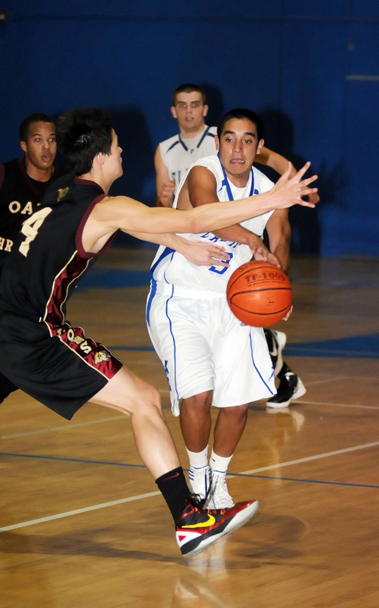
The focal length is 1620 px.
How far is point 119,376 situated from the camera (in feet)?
20.0

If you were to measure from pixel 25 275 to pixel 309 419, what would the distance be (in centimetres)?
406

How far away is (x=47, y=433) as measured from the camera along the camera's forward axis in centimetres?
926

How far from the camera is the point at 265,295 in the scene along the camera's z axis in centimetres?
672

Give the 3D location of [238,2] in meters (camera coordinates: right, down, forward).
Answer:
(0.74, -4.50, 24.24)

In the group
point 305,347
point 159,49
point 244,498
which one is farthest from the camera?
point 159,49

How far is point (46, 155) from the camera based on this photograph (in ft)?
31.5

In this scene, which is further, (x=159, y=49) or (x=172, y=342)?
(x=159, y=49)

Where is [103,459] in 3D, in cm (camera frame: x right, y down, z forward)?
(-44, 80, 837)

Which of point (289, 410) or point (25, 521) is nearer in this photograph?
point (25, 521)

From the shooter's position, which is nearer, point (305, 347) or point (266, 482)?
point (266, 482)

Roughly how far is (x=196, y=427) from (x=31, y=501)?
0.88m

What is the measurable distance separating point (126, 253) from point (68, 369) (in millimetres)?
19396

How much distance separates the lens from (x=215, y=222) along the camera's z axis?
599 centimetres

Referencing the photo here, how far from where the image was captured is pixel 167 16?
81.7 feet

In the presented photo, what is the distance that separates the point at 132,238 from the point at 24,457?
1807 centimetres

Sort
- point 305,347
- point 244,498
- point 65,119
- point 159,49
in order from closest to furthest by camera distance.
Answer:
point 65,119
point 244,498
point 305,347
point 159,49

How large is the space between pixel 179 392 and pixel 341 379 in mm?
5091

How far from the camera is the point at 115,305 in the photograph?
683 inches

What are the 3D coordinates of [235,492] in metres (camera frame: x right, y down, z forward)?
(0.21, 0.86, 7.39)

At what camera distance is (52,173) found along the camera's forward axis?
980cm

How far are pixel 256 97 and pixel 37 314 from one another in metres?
18.7

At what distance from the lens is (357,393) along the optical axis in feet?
36.2
